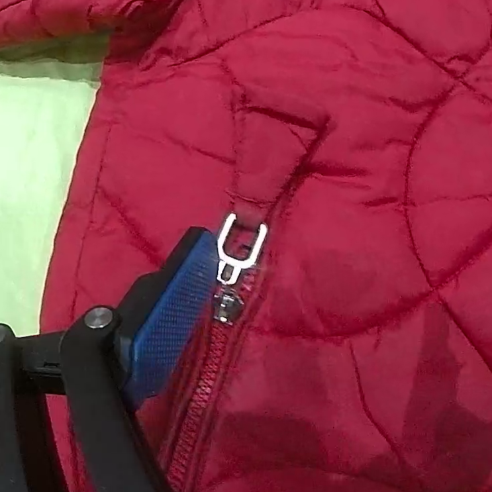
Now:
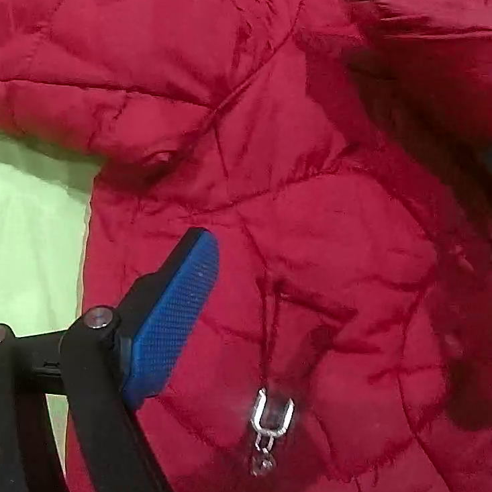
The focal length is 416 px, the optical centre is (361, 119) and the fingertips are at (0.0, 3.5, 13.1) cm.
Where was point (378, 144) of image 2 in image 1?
out of view
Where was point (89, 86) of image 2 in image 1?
out of view
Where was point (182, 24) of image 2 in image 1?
out of view
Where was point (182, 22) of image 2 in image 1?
out of view
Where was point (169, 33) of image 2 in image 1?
out of view
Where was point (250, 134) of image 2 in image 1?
out of view
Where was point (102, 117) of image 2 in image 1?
out of view
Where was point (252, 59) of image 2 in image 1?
out of view
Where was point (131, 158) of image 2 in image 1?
[115, 11]
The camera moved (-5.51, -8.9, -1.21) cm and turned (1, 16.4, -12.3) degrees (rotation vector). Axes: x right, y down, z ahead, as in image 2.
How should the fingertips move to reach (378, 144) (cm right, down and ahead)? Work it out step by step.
In image 1: out of view, so can't triangulate
Depth by eye ≈ 22.5 cm
Right of the camera = (x - centre x) * depth / focal length = (378 - 361) * 22.5 / 416 = 0.9 cm
Down from the camera = (y - centre y) * depth / focal length = (144 - 119) * 22.5 / 416 = 1.4 cm
From the fingertips = (right, down, depth) - fingertips = (0.9, 1.4, 22.5) - (0.0, 3.5, 13.1) = (0.9, -2.1, 9.4) cm
Would the fingertips close on that exact spot? no
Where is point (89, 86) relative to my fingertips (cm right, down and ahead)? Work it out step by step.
In image 1: out of view, so can't triangulate
Depth by eye ≈ 13.6 cm
Right of the camera ≈ -10.5 cm
Down from the camera ≈ -1.2 cm
From the fingertips = (right, down, depth) - fingertips = (-10.5, -1.2, 13.6) - (0.0, 3.5, 13.1) = (-10.5, -4.7, 0.5) cm
Would the fingertips close on that exact spot? no
